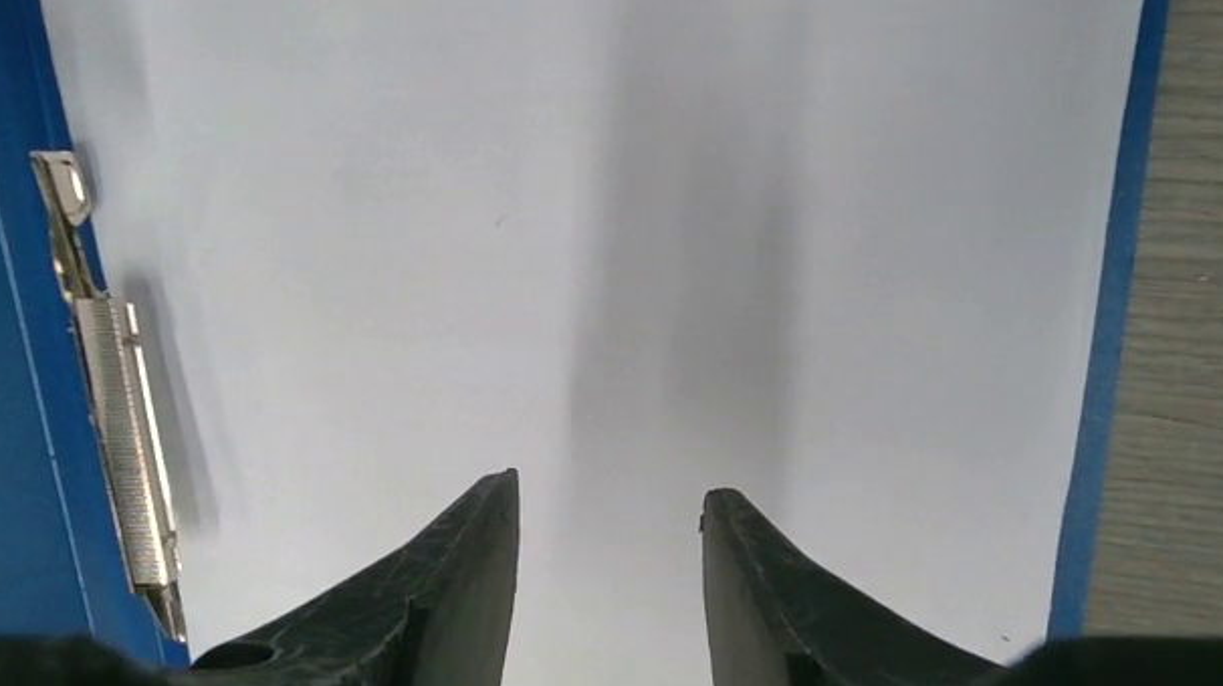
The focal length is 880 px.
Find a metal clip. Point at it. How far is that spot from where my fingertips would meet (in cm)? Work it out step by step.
Where the fingertips would meet: pixel (606, 501), depth ~ 14.9 cm
Metal clip: pixel (105, 317), depth ~ 20.9 cm
Forward = object depth - fingertip depth = 20.9 - 14.9 = 6.0 cm
Right of the fingertips ~ -12.2 cm
Down from the fingertips ~ -3.7 cm
Total distance = sqrt(forward**2 + right**2 + down**2) = sqrt(6.0**2 + (-12.2)**2 + (-3.7)**2) = 14.1 cm
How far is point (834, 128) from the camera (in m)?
0.164
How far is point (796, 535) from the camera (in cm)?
18.9
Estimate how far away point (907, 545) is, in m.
0.184
